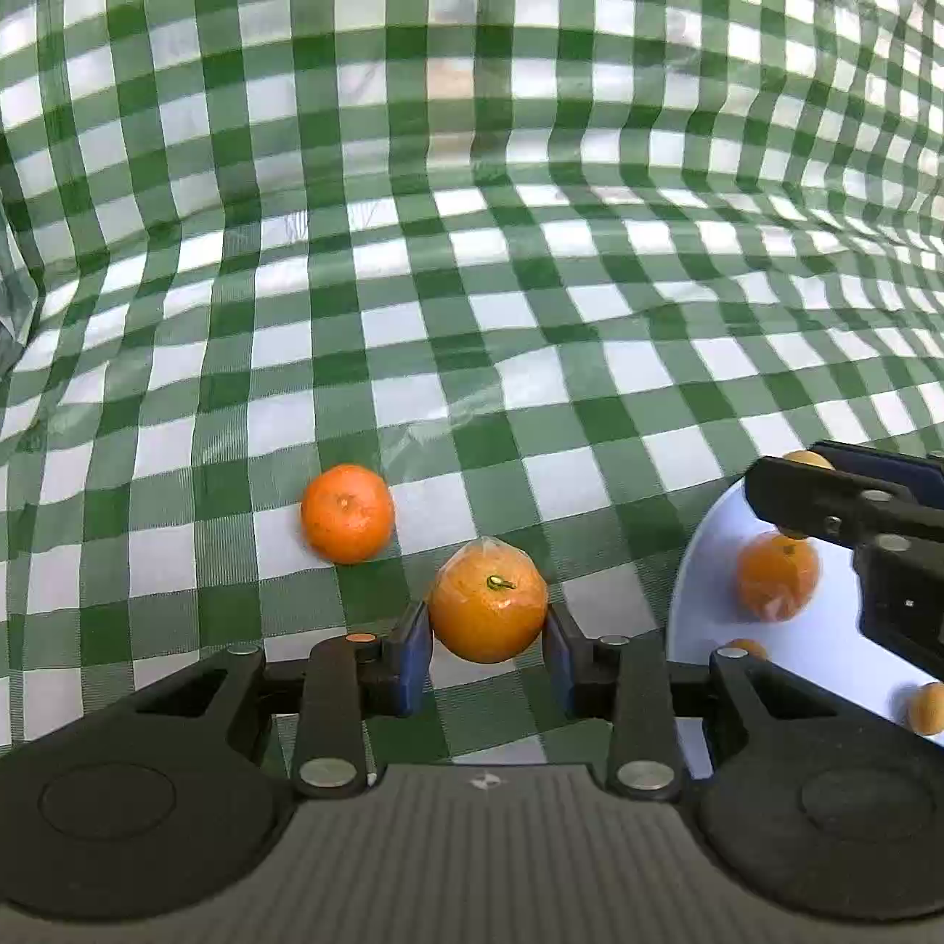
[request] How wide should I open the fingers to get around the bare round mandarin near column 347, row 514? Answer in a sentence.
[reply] Width-wise, the bare round mandarin near column 347, row 514 comes in at 3.8 cm.
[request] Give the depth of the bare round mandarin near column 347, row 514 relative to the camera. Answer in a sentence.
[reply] The bare round mandarin near column 347, row 514 appears at a camera distance of 20.1 cm.
